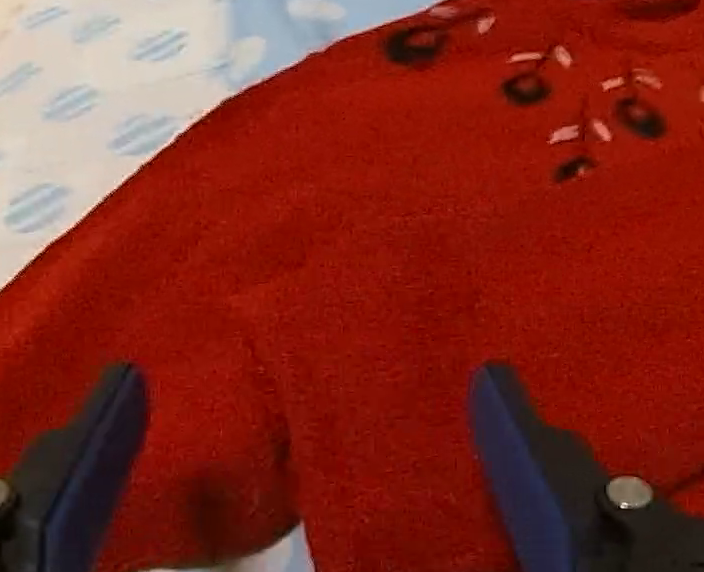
What is the depth value of pixel [187, 569]? Give it in cm. Leave out the unit.
Answer: 14.4
Which object lies further away from the lens, pixel [472, 95] or pixel [660, 539]?
Answer: pixel [472, 95]
I want to know how far pixel [531, 293] is from the camera. Give it in cm. Leave out the unit.
Answer: 17.2
does pixel [202, 282] sit further than 39 centimeters away from the lens
Answer: no
With pixel [379, 507] as zero, what's the depth of pixel [536, 237]? Give it in cm. Leave out the unit.
Answer: 4.8
Length of the straight line joining pixel [536, 237] and pixel [660, 539]? Give it in cm. Leave out the unit.
Answer: 12.8
